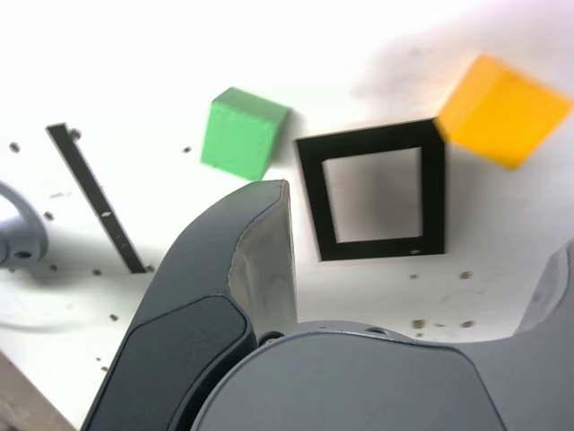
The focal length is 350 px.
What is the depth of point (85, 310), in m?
0.39
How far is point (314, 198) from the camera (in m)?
0.26
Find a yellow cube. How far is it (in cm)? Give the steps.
Pixel: (499, 114)
Edges: (455, 89), (544, 138)
Size in the image = √((544 − 455)² + (138 − 89)²) = 102 px
Physical size ≈ 5.3 cm
Depth = focal length × physical size ÷ size in the image = 350 × 5.3 ÷ 102 = 18.2 cm
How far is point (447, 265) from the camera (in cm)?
26.9
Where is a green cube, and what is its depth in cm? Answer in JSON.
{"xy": [246, 121], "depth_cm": 19.5}
